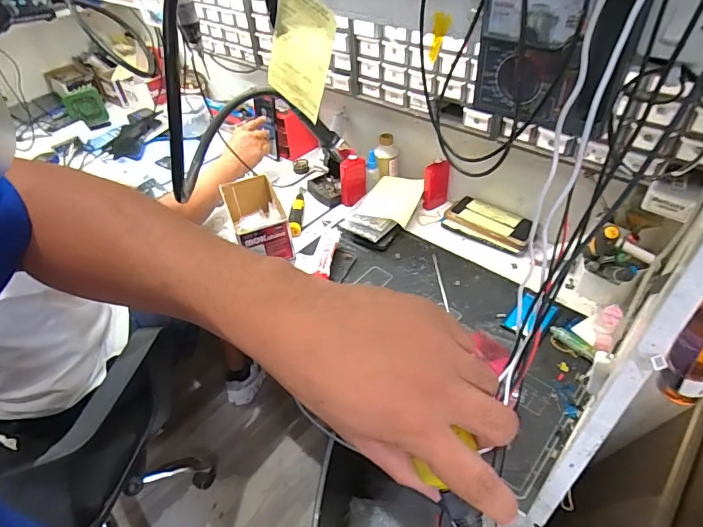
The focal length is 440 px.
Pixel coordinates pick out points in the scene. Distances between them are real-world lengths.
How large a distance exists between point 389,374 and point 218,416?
4.639 feet

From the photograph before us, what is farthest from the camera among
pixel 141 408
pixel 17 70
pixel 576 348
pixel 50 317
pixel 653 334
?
pixel 17 70

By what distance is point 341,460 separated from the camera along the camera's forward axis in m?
1.10

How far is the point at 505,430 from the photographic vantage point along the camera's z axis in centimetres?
22.6

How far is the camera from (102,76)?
1.29m

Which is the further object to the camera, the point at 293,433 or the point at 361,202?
the point at 293,433

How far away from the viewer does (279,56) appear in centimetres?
61.5

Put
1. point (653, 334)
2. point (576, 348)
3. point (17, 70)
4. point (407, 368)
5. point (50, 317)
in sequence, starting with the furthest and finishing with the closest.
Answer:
point (17, 70) → point (50, 317) → point (576, 348) → point (653, 334) → point (407, 368)

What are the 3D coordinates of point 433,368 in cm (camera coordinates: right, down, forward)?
(4.1, 5.2, 21.8)

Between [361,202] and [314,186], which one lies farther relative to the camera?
[314,186]

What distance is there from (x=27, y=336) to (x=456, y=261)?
76.1cm

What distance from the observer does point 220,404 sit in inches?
58.91

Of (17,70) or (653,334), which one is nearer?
(653,334)

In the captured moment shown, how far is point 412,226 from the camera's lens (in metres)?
0.90

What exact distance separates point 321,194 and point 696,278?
0.76 m

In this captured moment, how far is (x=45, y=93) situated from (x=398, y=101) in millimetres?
1155

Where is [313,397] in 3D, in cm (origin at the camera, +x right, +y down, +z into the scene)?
(-2.0, 7.0, 22.7)

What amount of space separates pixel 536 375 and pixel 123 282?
22.12 inches

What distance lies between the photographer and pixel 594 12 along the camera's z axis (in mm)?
294

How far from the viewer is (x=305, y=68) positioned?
1.943 feet

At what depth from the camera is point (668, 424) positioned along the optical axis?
78.9 cm

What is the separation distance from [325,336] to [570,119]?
27.8 centimetres

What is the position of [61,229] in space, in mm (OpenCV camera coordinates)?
(-189, -22, 283)
